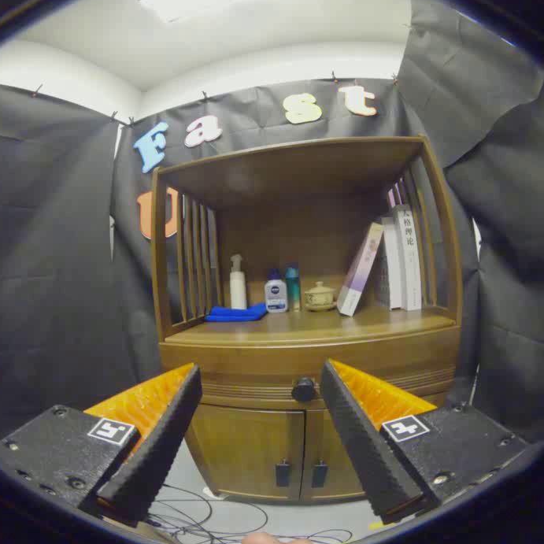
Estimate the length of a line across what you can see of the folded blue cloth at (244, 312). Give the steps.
Physical span ≈ 15.9 cm
Opposite edges: (206, 316), (267, 311)
Span in the image = √((267 - 206)² + (316 - 311)²) = 61 px
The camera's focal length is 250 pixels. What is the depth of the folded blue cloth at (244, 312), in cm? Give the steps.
Depth = focal length · physical span / span in the image = 250 · 15.9 / 61 = 65.2 cm
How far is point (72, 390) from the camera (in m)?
0.810
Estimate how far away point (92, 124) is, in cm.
100.7
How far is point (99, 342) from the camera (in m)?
1.009
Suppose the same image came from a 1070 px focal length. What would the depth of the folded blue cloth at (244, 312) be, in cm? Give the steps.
Depth = focal length · physical span / span in the image = 1070 · 15.9 / 61 = 278.9 cm
